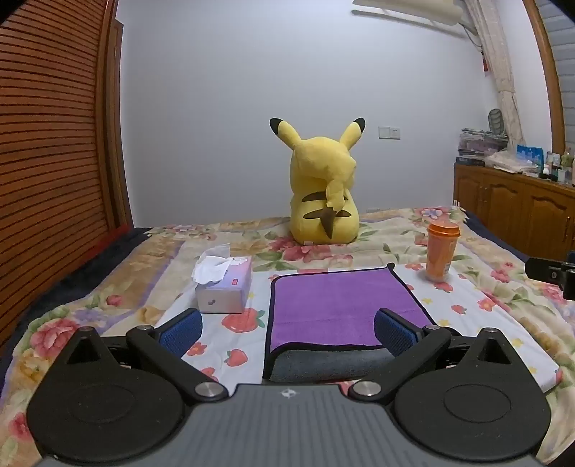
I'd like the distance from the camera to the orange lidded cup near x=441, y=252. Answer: 20.8 inches
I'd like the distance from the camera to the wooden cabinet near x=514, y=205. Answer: 45.7 inches
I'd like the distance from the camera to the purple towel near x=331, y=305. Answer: 19.5 inches
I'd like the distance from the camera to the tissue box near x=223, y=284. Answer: 18.8 inches
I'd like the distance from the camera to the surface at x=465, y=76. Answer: 58.5 inches
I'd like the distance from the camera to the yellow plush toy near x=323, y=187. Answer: 32.2 inches
